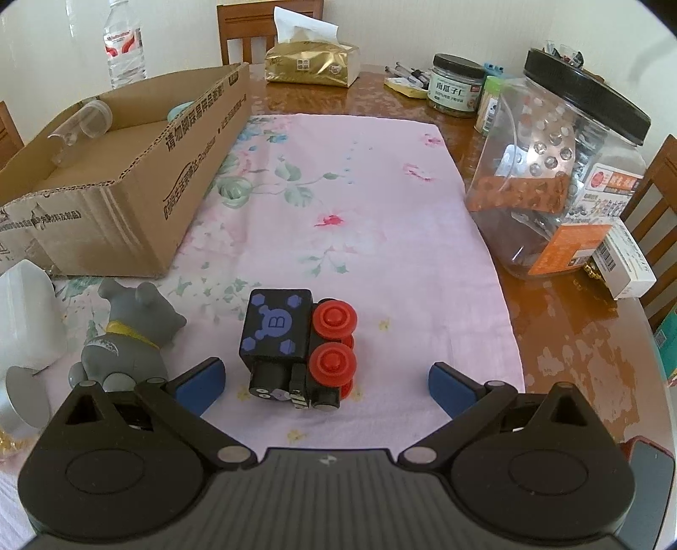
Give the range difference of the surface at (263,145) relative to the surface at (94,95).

-693 millimetres.

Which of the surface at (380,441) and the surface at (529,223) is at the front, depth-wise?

The surface at (380,441).

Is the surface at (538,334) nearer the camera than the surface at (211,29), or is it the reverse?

The surface at (538,334).

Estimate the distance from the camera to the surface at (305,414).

138 millimetres.

